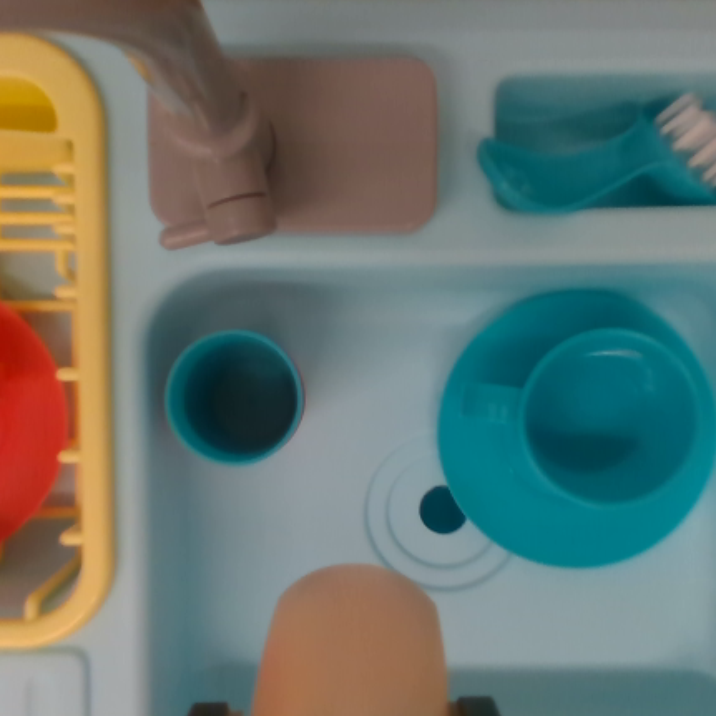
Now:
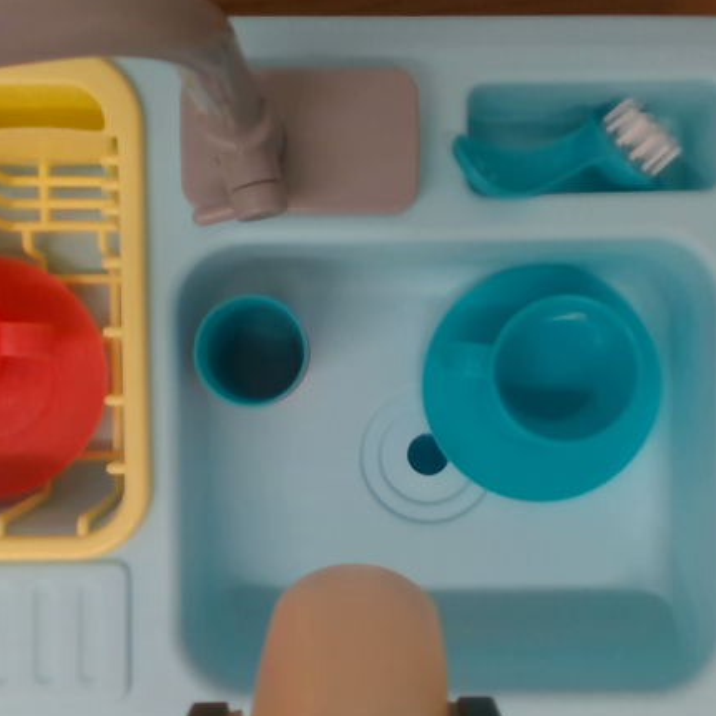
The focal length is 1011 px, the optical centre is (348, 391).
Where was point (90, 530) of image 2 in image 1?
[40, 613]
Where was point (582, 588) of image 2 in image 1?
[624, 668]
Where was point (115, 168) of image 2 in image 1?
[71, 178]
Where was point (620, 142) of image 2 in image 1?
[677, 146]
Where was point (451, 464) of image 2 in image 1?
[469, 521]
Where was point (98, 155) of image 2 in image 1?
[52, 162]
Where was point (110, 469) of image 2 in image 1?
[64, 539]
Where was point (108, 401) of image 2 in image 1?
[62, 457]
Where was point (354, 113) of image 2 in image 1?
[358, 112]
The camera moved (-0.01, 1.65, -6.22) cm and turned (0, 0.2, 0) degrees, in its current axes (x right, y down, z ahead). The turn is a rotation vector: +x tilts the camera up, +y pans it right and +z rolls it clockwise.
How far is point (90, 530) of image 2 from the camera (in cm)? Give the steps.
Match in image 1: (40, 613)
Lens distortion: small
Without the rotation = (40, 613) rotated by (0, -0.2, 0) degrees = (36, 613)
Disparity in y = 613 - 530 = 83 px
Pixels from centre = 613 - 391 = 222 px
Depth = (focal length * move down - pixels from centre * move ahead) / disparity = (1011 * 1.65 - 222 * (-6.22)) / 83 = (1668.15 - (-1380.84)) / 83 = 3048.99 / 83 = 36.7 cm
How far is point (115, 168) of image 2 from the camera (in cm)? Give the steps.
Match in image 1: (71, 178)
Lens distortion: small
Without the rotation = (71, 178) rotated by (0, -0.2, 0) degrees = (67, 178)
Disparity in x = 67 - 115 = -48 px
Pixels from centre = 67 - 348 = -281 px
Depth = (focal length * move right - pixels from centre * move ahead) / disparity = (1011 * (-0.01) - (-281) * (-6.22)) / (-48) = (-10.11 - 1747.82) / (-48) = -1757.93 / (-48) = 36.6 cm
